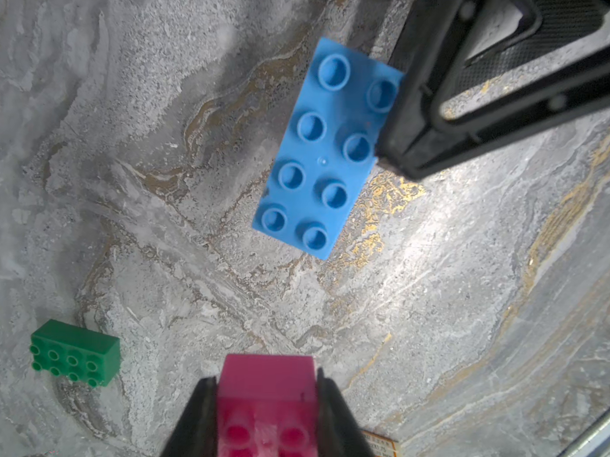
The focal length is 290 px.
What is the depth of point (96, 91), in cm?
18.0
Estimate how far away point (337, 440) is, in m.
0.072
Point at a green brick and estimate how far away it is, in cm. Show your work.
Pixel: (78, 353)
Endpoints: (30, 341), (119, 366)
Apparent size = sqrt((119 - 30)^2 + (366 - 341)^2) = 92 px
Physical size ≈ 7.0 cm
Depth = focal length * physical size / apparent size = 290 * 7.0 / 92 = 22.1 cm
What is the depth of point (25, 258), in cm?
23.2
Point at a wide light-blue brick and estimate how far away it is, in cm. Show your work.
Pixel: (324, 161)
Endpoints: (285, 134), (372, 166)
Apparent size = sqrt((372 - 285)^2 + (166 - 134)^2) = 93 px
Physical size ≈ 3.3 cm
Depth = focal length * physical size / apparent size = 290 * 3.3 / 93 = 10.3 cm
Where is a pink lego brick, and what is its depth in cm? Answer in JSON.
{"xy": [265, 386], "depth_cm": 9.1}
